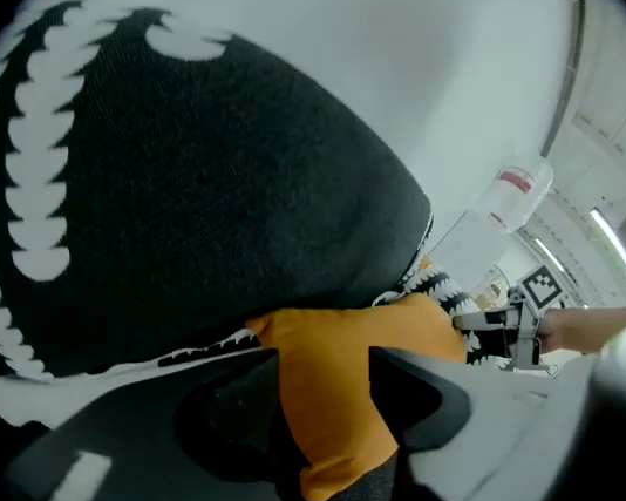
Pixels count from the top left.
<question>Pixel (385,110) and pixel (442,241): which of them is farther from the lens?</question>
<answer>Pixel (442,241).</answer>
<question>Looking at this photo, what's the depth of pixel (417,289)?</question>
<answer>366 millimeters.</answer>
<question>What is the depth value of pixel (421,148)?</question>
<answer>291 millimeters.</answer>
